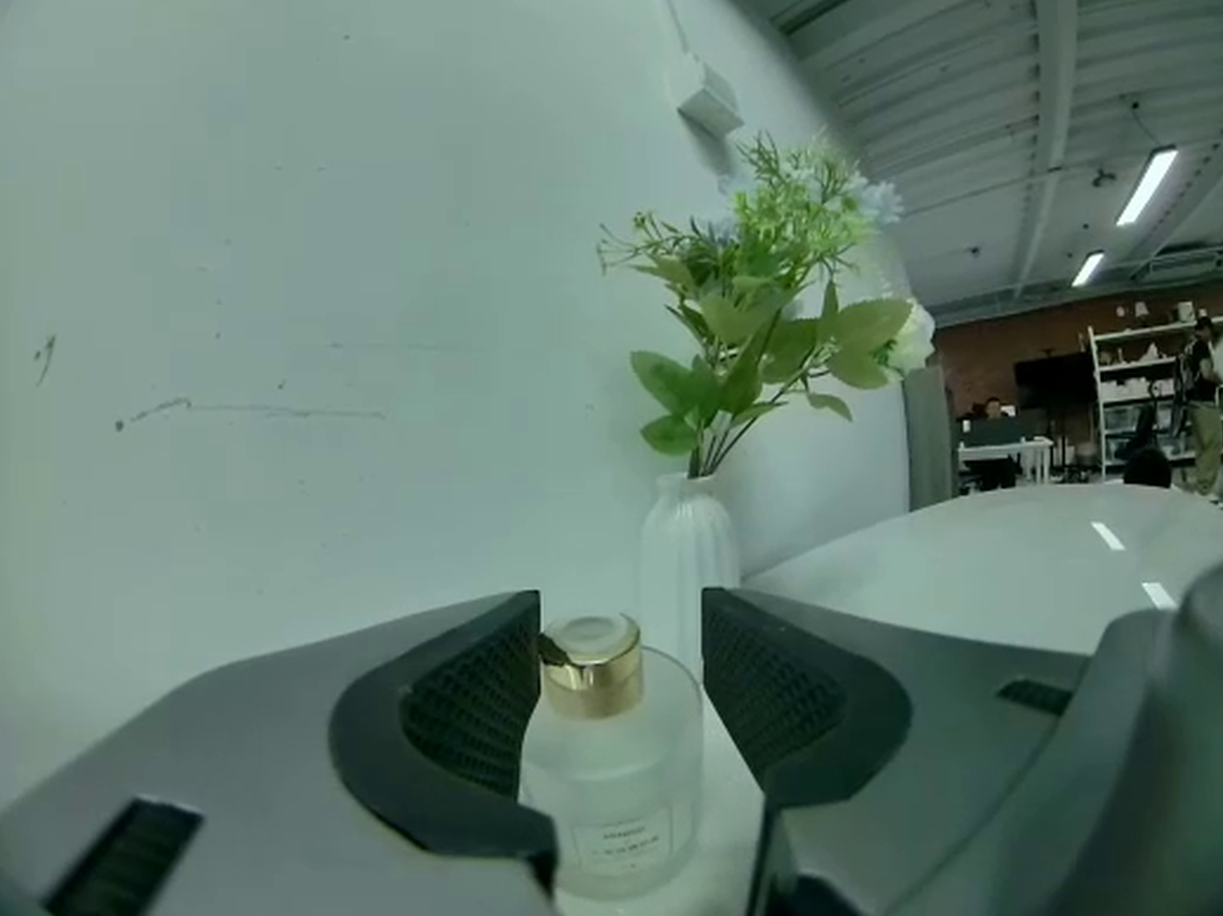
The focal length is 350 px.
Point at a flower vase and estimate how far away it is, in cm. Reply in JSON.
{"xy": [688, 553], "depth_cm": 20.0}
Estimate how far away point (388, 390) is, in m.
0.175
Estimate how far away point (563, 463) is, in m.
0.237
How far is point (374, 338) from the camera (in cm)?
17.1
